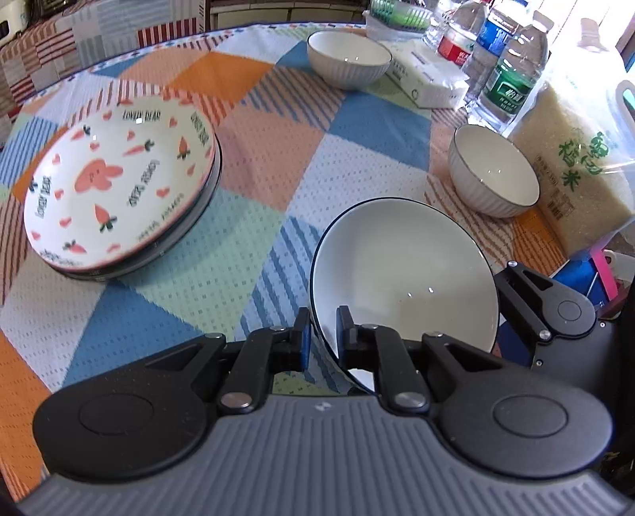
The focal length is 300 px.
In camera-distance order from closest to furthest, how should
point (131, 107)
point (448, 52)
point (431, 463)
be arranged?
point (431, 463) → point (131, 107) → point (448, 52)

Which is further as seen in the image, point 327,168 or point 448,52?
point 448,52

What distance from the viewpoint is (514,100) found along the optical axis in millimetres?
310

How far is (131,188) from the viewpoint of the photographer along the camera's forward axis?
0.22 meters

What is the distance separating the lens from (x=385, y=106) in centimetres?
37.2

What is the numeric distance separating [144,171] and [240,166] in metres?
0.10

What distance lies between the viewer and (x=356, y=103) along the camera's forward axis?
36.4cm

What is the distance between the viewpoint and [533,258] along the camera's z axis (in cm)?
28.8

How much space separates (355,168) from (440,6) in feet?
1.24

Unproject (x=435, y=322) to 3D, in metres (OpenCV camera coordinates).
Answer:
(0.070, 0.047, 0.167)

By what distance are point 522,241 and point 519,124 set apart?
0.17 meters

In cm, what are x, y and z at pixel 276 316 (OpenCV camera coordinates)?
(-3.4, 5.4, 21.6)

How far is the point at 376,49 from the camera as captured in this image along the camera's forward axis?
0.36m

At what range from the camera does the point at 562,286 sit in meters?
0.15

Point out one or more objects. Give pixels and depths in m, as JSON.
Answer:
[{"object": "tissue pack", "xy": [425, 79], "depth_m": 0.347}]

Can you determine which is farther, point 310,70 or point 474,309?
point 310,70

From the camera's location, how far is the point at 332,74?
1.096ft

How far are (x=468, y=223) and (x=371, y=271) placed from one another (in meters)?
0.18
